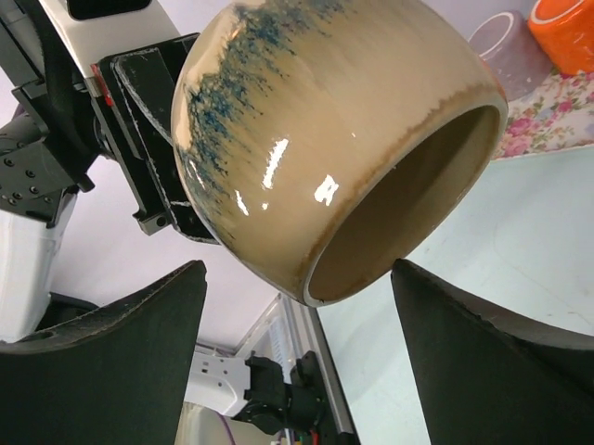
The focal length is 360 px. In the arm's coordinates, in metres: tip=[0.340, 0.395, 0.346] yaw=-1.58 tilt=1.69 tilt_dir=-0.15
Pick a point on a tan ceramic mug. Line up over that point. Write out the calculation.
Tan ceramic mug: at (337, 122)
Going straight down, the gripper lands: right of the image
Error right in the image ≈ 0.064 m (measured parallel to the ground, though from here the point appears left of the landing spot)
Error up in the image ≈ -0.027 m
Image right, in the arm's axes = (cos(yaw), sin(yaw)) = (cos(-1.58), sin(-1.58)) = (-0.009, -1.000)
Image up, in the arm's axes = (-sin(yaw), cos(yaw)) = (1.000, -0.009)
Move = error right × image right + error up × image up = 0.064 × (-0.009, -1.000) + (-0.027) × (1.000, -0.009) = (-0.028, -0.064) m
New position = tip + move = (0.340, 0.395) + (-0.028, -0.064) = (0.312, 0.331) m
Length of the move = √((-0.028)² + (-0.064)²) = 0.070 m
Lined up before the move (within 0.02 m)? 0.070 ≥ 0.02, so no
